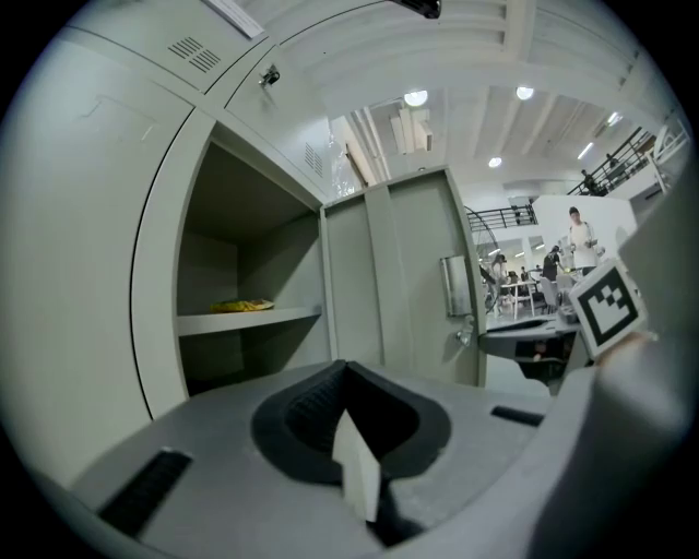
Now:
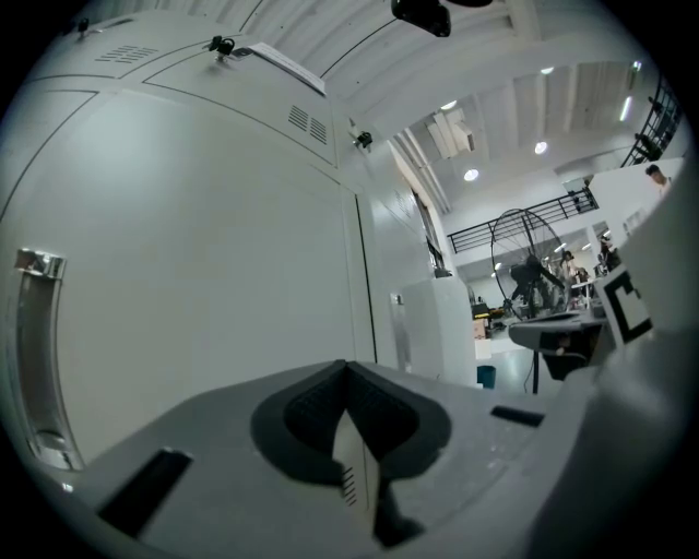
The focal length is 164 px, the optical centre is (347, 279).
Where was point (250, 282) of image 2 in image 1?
out of view
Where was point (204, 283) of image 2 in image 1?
out of view
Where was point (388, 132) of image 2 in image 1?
[342, 108]
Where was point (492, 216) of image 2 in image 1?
hidden
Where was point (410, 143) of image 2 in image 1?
[369, 131]
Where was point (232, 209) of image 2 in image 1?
out of view
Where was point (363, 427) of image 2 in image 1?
on the gripper
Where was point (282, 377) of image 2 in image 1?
on the gripper
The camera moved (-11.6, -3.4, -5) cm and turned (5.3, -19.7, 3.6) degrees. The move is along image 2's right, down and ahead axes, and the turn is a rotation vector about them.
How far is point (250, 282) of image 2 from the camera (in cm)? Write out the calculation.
In image 1: out of view, so can't triangulate
Estimated depth ~ 9.3 cm
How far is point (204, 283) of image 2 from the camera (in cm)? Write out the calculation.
In image 1: out of view, so can't triangulate
Estimated depth ~ 7.3 cm
